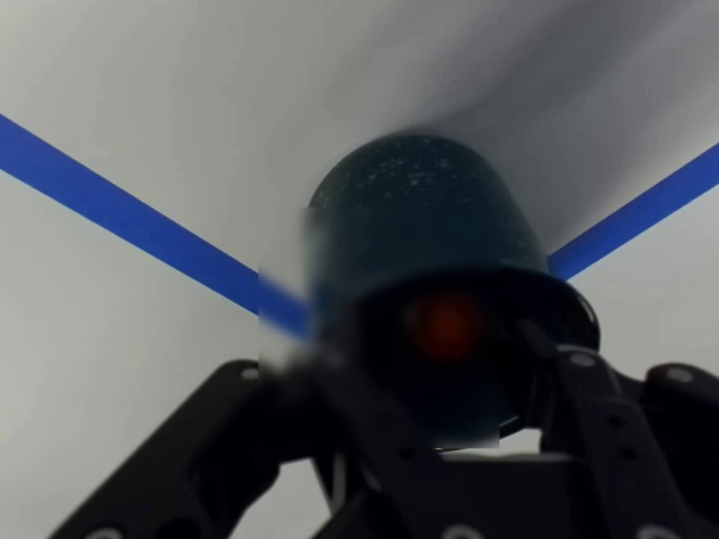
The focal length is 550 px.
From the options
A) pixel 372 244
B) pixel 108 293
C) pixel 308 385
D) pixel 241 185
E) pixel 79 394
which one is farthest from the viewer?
pixel 79 394

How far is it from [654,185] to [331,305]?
0.646ft

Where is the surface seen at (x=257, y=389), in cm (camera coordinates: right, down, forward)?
(-2.1, 2.5, 11.2)

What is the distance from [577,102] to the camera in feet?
0.792

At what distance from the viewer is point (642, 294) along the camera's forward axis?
13.07 inches

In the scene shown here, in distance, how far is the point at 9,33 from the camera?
19.0cm

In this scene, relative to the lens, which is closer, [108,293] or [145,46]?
[145,46]

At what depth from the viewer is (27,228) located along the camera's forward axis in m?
0.245

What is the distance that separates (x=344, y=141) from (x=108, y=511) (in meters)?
0.186

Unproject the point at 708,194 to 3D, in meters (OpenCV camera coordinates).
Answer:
(0.172, -0.037, 0.286)

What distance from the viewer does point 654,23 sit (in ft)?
0.730

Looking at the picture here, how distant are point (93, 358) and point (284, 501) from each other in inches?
8.28

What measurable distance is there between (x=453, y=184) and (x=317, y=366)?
0.111 meters

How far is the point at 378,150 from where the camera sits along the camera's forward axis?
0.233 metres

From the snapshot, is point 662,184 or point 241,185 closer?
point 241,185

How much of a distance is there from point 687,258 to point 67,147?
319 millimetres

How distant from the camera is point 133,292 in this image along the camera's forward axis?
27.9 centimetres

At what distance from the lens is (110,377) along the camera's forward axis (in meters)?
0.321

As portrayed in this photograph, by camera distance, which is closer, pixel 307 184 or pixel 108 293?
pixel 307 184

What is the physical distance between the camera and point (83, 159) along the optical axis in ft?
0.744

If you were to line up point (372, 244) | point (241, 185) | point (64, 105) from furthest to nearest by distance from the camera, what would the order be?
point (241, 185), point (64, 105), point (372, 244)

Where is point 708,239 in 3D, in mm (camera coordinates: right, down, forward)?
(185, -16, 308)

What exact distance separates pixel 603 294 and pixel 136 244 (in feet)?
0.847
